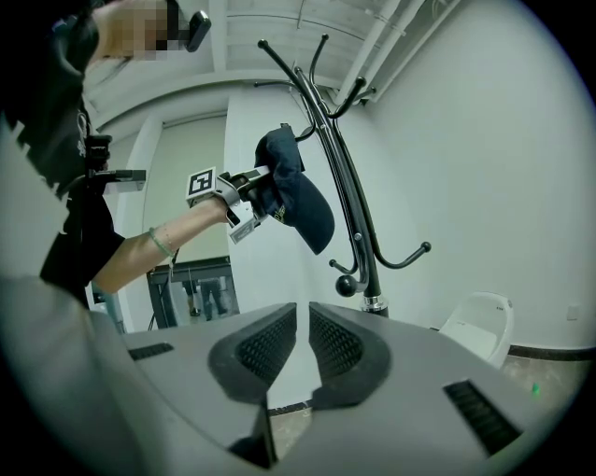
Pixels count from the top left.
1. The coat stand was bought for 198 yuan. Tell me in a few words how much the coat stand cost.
198 yuan
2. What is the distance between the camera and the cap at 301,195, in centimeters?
26.1
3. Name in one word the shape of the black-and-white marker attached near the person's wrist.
Square
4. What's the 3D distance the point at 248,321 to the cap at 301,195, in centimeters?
23.0
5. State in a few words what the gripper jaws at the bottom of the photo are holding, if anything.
Nothing, they're empty.
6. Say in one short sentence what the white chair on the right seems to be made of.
It seems to be made of plastic.
